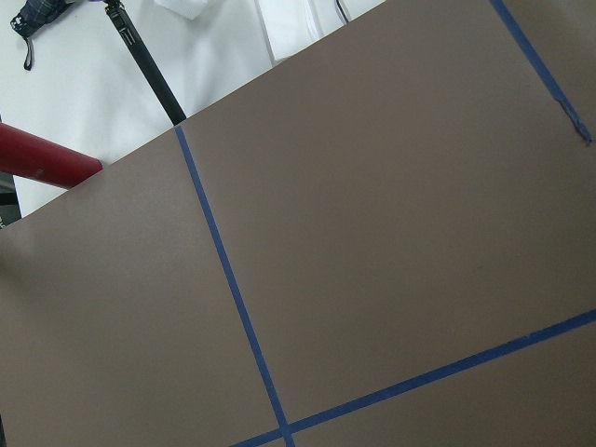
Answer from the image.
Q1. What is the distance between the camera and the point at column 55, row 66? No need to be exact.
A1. 80 cm

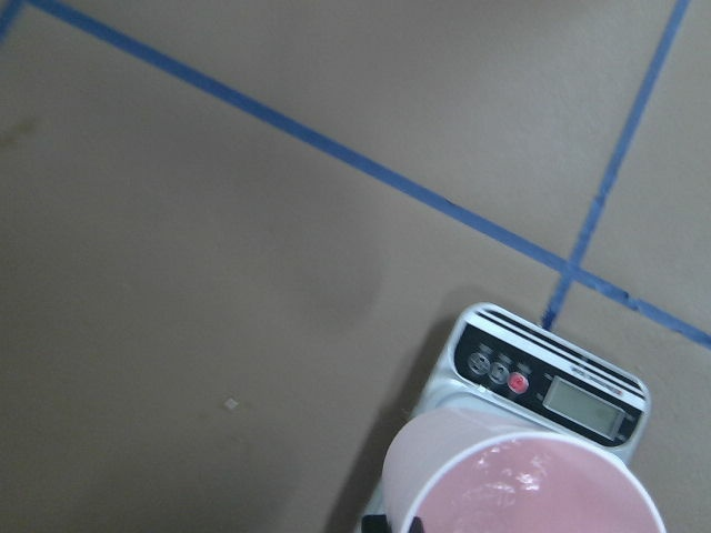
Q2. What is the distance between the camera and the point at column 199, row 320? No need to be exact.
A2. 33 cm

